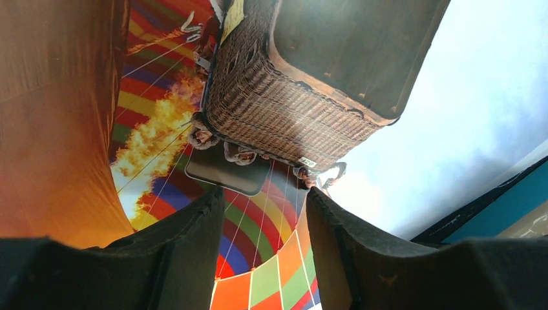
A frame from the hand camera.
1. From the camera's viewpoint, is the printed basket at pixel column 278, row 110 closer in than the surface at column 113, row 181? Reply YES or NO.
YES
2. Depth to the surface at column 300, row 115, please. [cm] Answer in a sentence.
The camera sees the surface at column 300, row 115 at a depth of 11.1 cm.
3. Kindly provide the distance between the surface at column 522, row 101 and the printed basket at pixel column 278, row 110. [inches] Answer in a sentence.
Going straight from the surface at column 522, row 101 to the printed basket at pixel column 278, row 110 covers 5.6 in.
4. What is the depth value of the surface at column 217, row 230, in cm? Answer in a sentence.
From the lens, the surface at column 217, row 230 is about 12.7 cm away.
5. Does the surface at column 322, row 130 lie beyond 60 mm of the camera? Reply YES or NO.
YES
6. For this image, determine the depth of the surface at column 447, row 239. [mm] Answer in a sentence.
The distance between the lens and the surface at column 447, row 239 is 219 mm.
